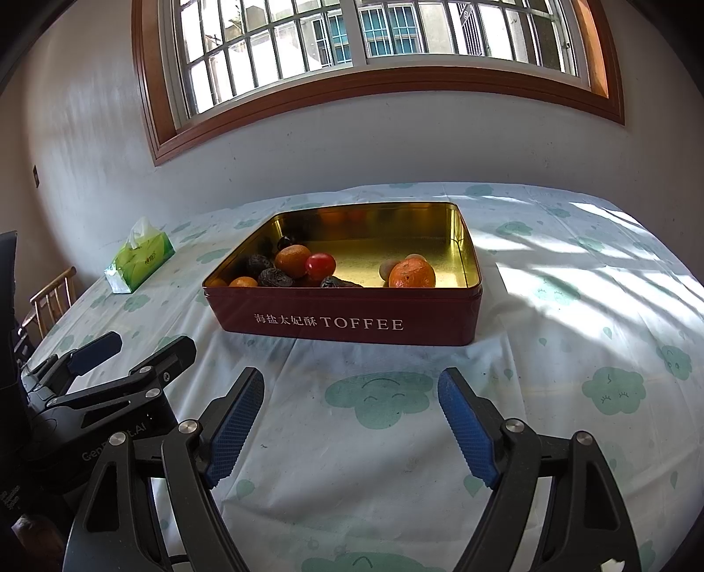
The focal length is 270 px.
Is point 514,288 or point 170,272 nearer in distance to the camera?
point 514,288

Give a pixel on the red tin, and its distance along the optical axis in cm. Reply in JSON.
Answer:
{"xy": [352, 324], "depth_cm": 19.4}

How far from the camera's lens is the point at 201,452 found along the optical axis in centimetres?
6.1

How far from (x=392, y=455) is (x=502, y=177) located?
2.269 ft

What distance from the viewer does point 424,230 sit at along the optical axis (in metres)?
0.31

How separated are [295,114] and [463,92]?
0.43m

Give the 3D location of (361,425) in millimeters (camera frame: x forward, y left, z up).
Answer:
(152, -7, -76)

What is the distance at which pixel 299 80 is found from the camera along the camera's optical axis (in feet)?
1.91

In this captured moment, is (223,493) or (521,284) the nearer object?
(223,493)

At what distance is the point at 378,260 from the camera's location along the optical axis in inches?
11.85

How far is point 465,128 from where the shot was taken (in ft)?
1.70

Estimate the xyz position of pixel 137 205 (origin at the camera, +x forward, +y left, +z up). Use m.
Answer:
(0.850, 0.917, 0.405)

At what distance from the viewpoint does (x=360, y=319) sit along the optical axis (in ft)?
0.62

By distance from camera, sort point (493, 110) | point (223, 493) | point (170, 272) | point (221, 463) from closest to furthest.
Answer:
1. point (221, 463)
2. point (223, 493)
3. point (170, 272)
4. point (493, 110)

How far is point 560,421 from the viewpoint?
0.388 feet

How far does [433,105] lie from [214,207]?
28.86 inches

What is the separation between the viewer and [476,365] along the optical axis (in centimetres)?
16.9

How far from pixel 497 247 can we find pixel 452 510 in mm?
280
